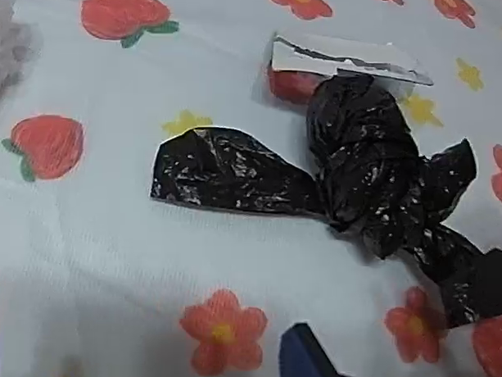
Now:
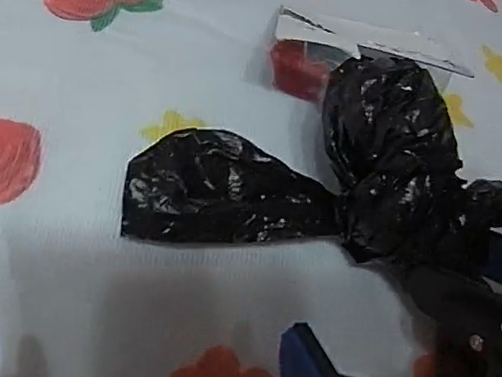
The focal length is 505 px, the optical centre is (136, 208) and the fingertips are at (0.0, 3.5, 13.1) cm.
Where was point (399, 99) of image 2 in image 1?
[370, 110]
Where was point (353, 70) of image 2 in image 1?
[333, 87]
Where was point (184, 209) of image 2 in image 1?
[200, 178]
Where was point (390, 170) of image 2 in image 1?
[363, 164]
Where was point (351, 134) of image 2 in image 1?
[332, 135]
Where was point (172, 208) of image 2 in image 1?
[191, 177]
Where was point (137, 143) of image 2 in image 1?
[160, 135]
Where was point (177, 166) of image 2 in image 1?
[195, 151]
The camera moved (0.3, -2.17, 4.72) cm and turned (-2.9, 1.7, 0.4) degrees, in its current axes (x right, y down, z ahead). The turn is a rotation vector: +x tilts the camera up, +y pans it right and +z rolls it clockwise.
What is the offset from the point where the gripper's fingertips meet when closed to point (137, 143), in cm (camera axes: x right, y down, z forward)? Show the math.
Match in image 1: (160, 135)
Lens distortion: small
With the camera's turn undone = (160, 135) rotated by (2.9, -1.7, -0.4) degrees = (145, 109)
Parallax in y = 109 − 143 = -34 px
Pixels from centre = 109 − 208 = -99 px
Depth = (focal length × move down − pixels from centre × move ahead) ÷ parallax = (505 × (-2.17) − (-99) × 4.72) ÷ (-34) = (-1095.85 − (-467.28)) ÷ (-34) = -628.57 ÷ (-34) = 18.5 cm
Right of the camera = (x − centre x) × depth ÷ focal length = (137 − 136) × 18.5 ÷ 505 = 0.0 cm
Down from the camera = (y − centre y) × depth ÷ focal length = (143 − 208) × 18.5 ÷ 505 = -2.4 cm
From the fingertips = (right, down, depth) − fingertips = (0.0, -2.4, 18.5) − (0.0, 3.5, 13.1) = (0.0, -5.9, 5.4) cm
Between the fingers? no
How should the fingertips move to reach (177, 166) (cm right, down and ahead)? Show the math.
Match in image 1: (195, 151)
Lens distortion: small
With the camera's turn undone = (195, 151) rotated by (2.9, -1.7, -0.4) degrees = (180, 125)
Parallax in y = 125 − 166 = -41 px
Pixels from centre = 125 − 208 = -83 px
Depth = (focal length × move down − pixels from centre × move ahead) ÷ parallax = (505 × (-2.17) − (-83) × 4.72) ÷ (-41) = (-1095.85 − (-391.76)) ÷ (-41) = -704.09 ÷ (-41) = 17.2 cm
Right of the camera = (x − centre x) × depth ÷ focal length = (177 − 136) × 17.2 ÷ 505 = 1.4 cm
Down from the camera = (y − centre y) × depth ÷ focal length = (166 − 208) × 17.2 ÷ 505 = -1.4 cm
From the fingertips = (right, down, depth) − fingertips = (1.4, -1.4, 17.2) − (0.0, 3.5, 13.1) = (1.4, -4.9, 4.1) cm
Between the fingers? no
